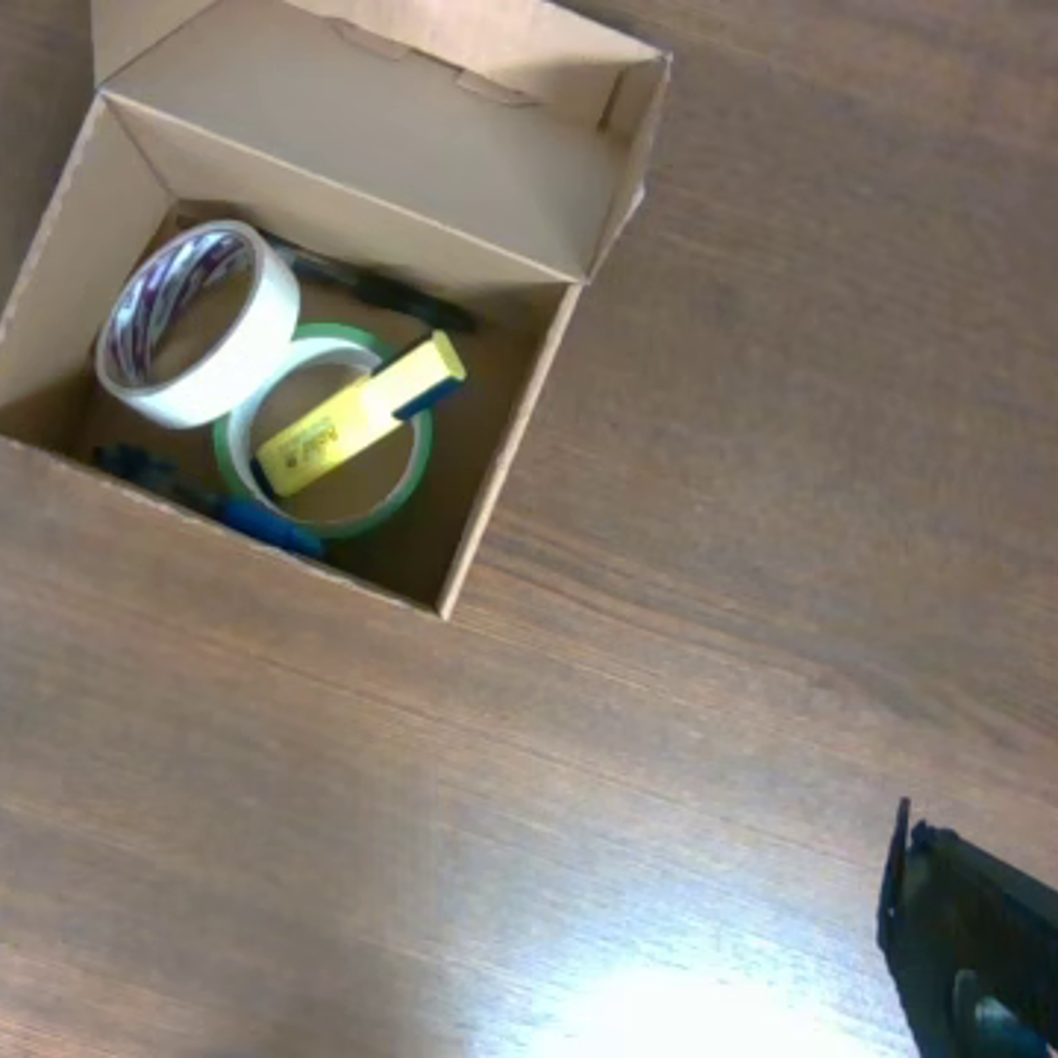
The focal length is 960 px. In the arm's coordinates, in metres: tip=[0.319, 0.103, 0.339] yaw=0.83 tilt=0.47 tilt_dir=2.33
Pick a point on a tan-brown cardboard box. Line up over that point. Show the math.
Tan-brown cardboard box: at (415, 130)
Spot straight below the gripper: (407, 634)
Gap right in the image ~ 0.002 m
Gap up in the image ~ 0.210 m
Image right, in the arm's axes = (cos(yaw), sin(yaw)) = (cos(0.83), sin(0.83)) = (0.675, 0.738)
Image up, in the arm's axes = (-sin(yaw), cos(yaw)) = (-0.738, 0.675)
Move = gap right * image right + gap up * image up = 0.002 * (0.675, 0.738) + 0.210 * (-0.738, 0.675) = (-0.154, 0.143) m
Goal = tip + move = (0.319, 0.103) + (-0.154, 0.143) = (0.165, 0.246) m
Length of the move = sqrt((-0.154)**2 + 0.143**2) = 0.210 m
Lined up already (within 0.02 m)? 0.210 >= 0.02, so no
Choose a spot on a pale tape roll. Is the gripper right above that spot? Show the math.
Pale tape roll: at (218, 251)
Spot straight below the gripper: (407, 634)
Gap right in the image ~ -0.084 m
Gap up in the image ~ 0.171 m
Image right, in the arm's axes = (cos(yaw), sin(yaw)) = (cos(0.83), sin(0.83)) = (0.675, 0.738)
Image up, in the arm's axes = (-sin(yaw), cos(yaw)) = (-0.738, 0.675)
Move = gap right * image right + gap up * image up = -0.084 * (0.675, 0.738) + 0.171 * (-0.738, 0.675) = (-0.183, 0.053) m
Goal = tip + move = (0.319, 0.103) + (-0.183, 0.053) = (0.136, 0.156) m
Length of the move = sqrt((-0.183)**2 + 0.053**2) = 0.191 m
Lined up (within 0.02 m)? 0.191 >= 0.02, so no
